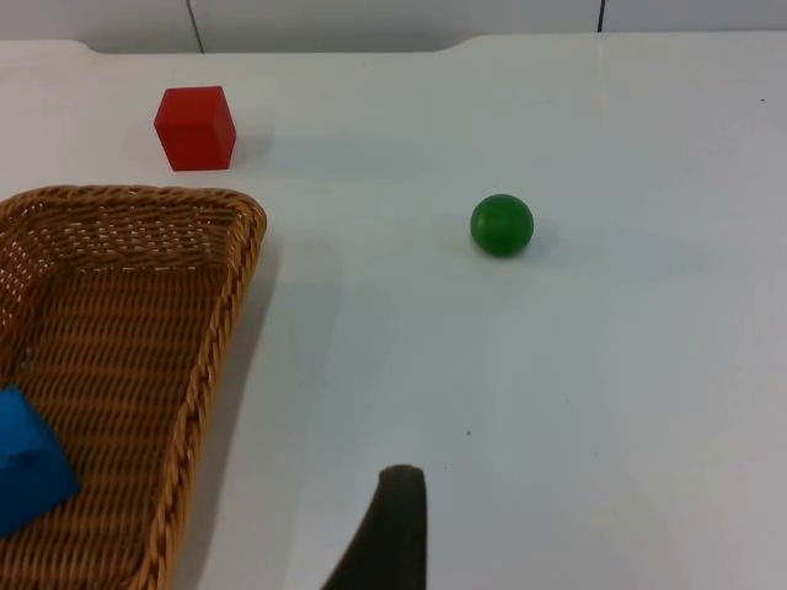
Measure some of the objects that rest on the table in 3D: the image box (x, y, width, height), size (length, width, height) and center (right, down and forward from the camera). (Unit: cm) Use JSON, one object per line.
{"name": "green ball", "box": [471, 194, 63, 63], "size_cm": [4.2, 2.8, 4.0], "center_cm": [7.6, -4.3, 52.8]}

